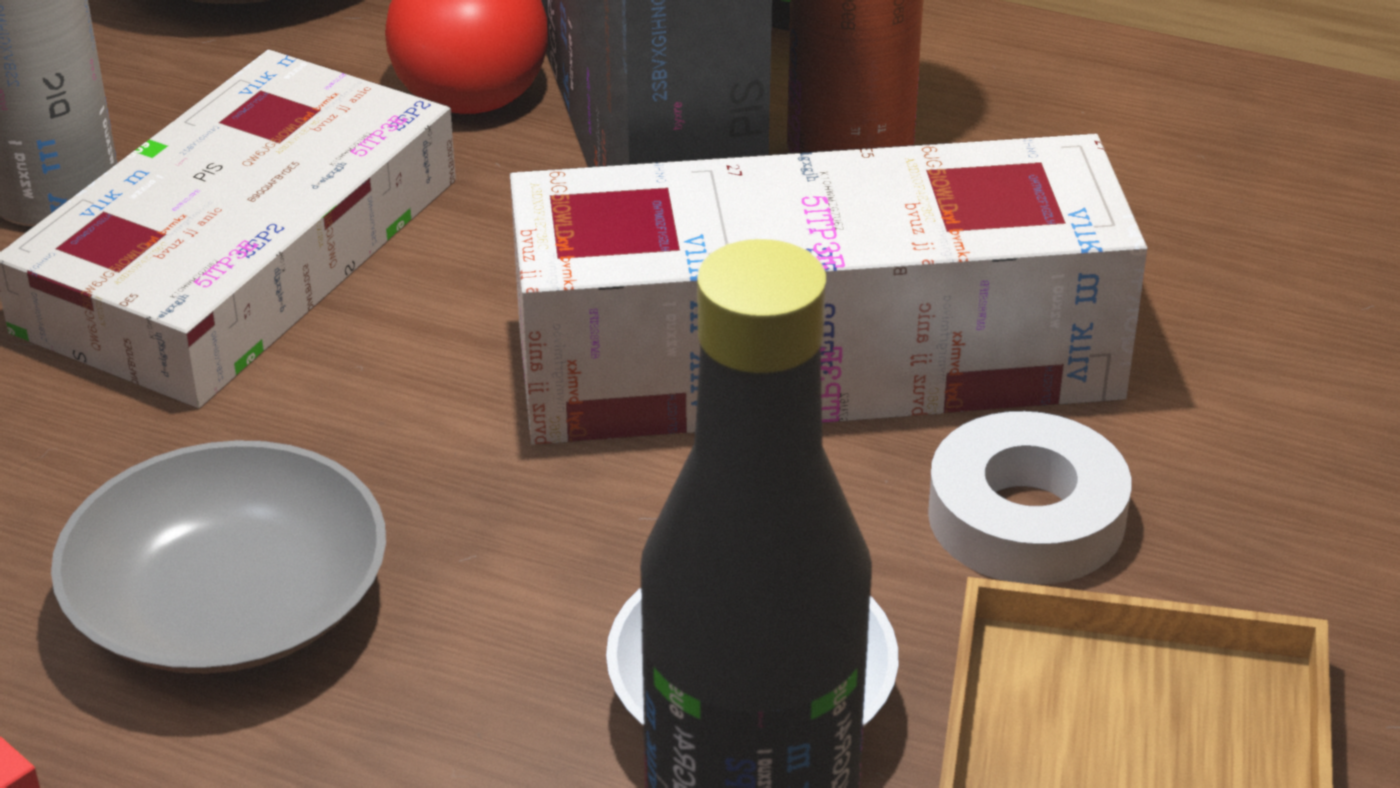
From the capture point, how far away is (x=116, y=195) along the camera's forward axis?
94.1cm

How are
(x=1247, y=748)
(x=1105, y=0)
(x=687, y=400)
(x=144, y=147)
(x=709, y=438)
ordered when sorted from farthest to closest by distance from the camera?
(x=1105, y=0)
(x=144, y=147)
(x=687, y=400)
(x=1247, y=748)
(x=709, y=438)

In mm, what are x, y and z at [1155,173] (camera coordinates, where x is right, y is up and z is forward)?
(188, 91, 1016)

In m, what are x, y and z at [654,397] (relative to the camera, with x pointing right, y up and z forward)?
(-0.016, -0.001, 0.875)

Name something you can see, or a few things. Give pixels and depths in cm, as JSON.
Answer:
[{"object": "box", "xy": [899, 254], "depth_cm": 85.4}, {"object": "bottle", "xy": [756, 552], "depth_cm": 60.3}]

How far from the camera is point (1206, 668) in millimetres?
793

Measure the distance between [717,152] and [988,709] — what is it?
10.01 inches

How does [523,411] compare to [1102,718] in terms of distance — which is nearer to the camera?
[1102,718]

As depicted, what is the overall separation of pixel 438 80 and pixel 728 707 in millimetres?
458

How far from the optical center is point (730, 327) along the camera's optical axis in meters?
0.57

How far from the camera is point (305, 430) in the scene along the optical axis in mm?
890

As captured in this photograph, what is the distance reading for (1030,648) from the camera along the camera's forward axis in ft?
2.62

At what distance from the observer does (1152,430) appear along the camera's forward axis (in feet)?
2.92

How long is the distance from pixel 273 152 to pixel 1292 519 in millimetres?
413

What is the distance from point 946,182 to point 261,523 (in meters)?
0.27

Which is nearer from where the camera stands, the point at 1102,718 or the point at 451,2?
the point at 1102,718

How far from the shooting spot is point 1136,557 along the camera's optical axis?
2.749 feet

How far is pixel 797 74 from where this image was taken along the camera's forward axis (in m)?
0.99
